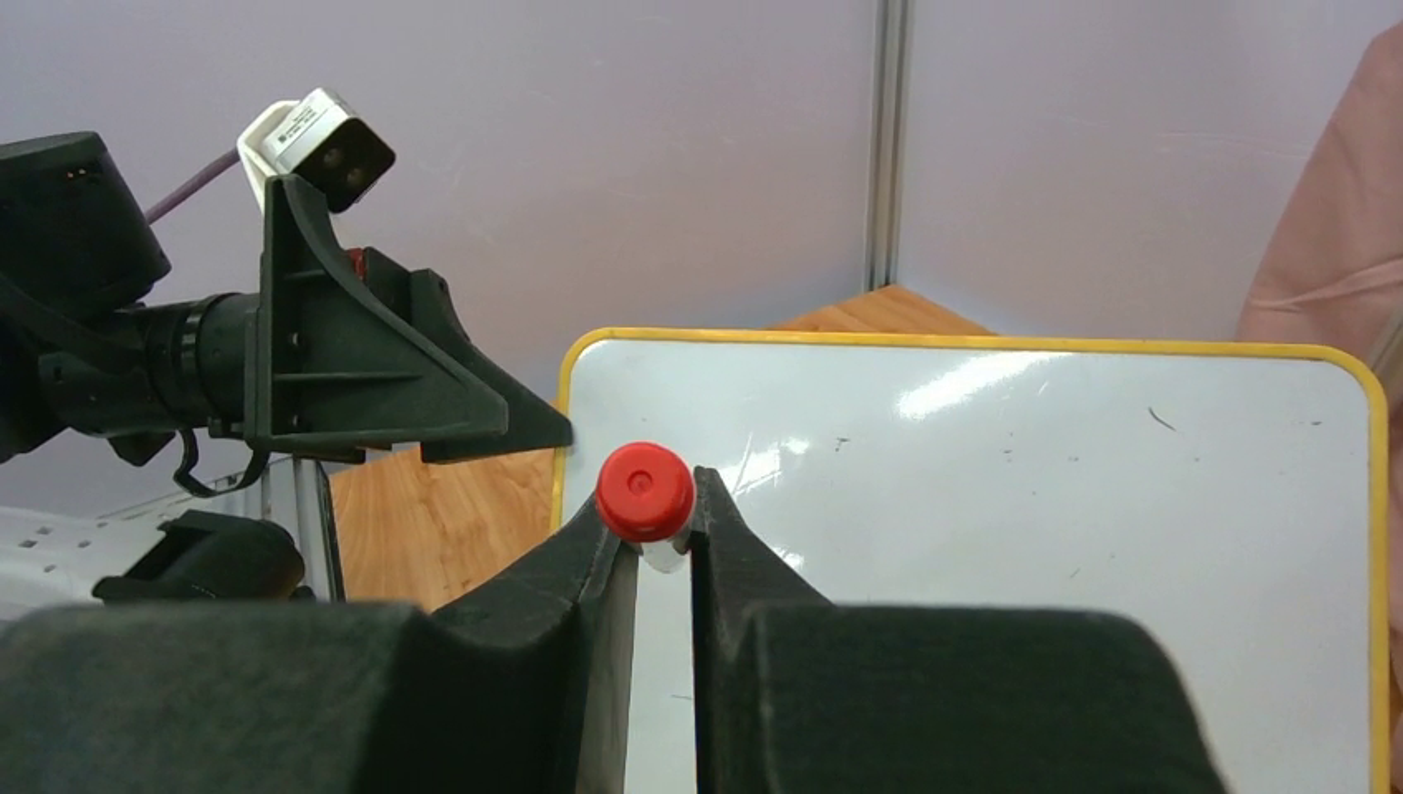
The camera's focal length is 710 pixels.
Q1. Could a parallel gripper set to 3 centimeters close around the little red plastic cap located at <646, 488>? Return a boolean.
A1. true

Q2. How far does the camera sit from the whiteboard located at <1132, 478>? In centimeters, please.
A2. about 29.6 centimeters

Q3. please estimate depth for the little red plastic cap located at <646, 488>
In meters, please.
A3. about 0.106 meters

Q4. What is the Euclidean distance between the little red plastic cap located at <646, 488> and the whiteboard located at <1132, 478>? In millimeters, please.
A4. about 270 millimeters

